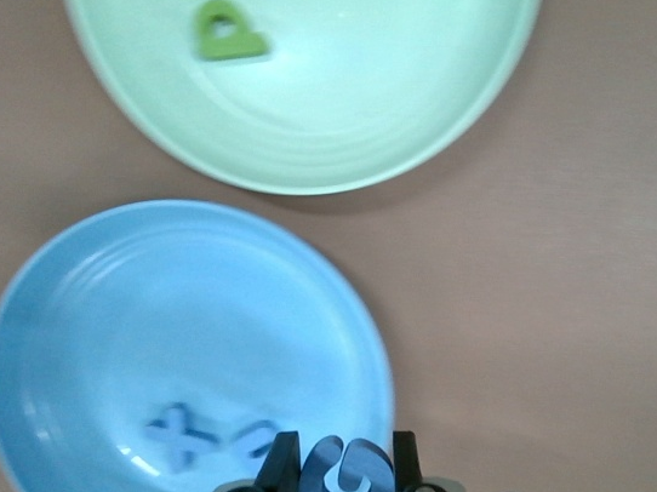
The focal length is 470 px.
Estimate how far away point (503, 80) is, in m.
0.226
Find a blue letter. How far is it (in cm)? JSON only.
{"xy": [346, 482], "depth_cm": 13.7}
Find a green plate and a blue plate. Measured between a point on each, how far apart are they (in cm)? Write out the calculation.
Green plate: pixel (350, 113), depth ≈ 22.7 cm
Blue plate: pixel (108, 307), depth ≈ 24.1 cm
Difference in the image plane ≈ 15.8 cm
Depth difference = 24.1 - 22.7 = 1.4 cm
Total distance = √(difference in the image plane² + depth difference²) = √(15.8² + 1.4²) = 15.9 cm
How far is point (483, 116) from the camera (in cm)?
22.9
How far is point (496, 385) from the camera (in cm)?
25.0
